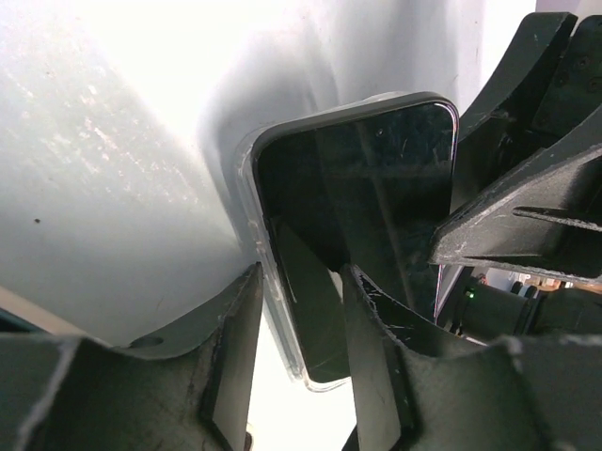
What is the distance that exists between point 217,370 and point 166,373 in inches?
1.18

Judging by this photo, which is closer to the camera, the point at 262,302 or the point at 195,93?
the point at 195,93

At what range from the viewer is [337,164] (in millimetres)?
125

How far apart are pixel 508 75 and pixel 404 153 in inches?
3.23

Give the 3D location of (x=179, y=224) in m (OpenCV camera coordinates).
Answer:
(-0.040, -0.001, 0.118)

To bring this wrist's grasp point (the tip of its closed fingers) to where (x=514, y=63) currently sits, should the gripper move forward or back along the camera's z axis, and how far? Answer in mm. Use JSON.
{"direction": "forward", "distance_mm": 21}

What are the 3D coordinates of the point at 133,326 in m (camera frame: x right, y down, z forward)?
(-0.053, 0.031, 0.114)

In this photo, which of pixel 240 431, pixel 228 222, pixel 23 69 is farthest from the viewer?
pixel 228 222

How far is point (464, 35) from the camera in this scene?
0.827 ft

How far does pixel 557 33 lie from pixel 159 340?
0.198 meters

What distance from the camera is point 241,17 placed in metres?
0.115

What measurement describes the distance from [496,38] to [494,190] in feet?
0.779

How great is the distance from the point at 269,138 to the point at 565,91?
0.475ft

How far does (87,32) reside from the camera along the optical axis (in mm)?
85

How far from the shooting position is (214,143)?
0.120m

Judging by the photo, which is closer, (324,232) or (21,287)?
(21,287)

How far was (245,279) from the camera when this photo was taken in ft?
0.406

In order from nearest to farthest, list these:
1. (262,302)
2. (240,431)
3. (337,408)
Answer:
(240,431) → (262,302) → (337,408)

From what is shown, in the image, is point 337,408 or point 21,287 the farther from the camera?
point 337,408

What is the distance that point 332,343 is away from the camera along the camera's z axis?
0.175 metres

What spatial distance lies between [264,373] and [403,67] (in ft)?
0.576

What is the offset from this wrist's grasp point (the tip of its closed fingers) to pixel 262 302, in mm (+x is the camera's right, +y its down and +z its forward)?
(-16, 14, 8)

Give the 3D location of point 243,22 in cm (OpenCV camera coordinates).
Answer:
(-2.0, -6.6, 11.6)

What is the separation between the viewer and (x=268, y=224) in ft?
0.420

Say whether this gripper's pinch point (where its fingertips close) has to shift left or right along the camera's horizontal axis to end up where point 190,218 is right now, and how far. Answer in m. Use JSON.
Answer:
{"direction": "left", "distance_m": 0.035}

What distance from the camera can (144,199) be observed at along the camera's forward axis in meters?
0.106

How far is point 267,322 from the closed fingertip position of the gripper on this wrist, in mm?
33
